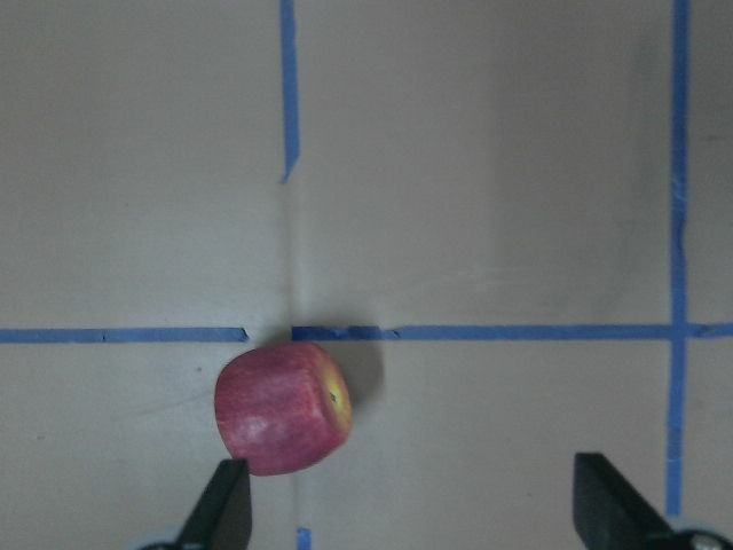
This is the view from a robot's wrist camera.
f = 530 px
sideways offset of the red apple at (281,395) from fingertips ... 6.2cm to the left.
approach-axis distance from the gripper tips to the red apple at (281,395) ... 14.1cm.
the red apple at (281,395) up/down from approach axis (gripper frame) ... 2.7cm down.
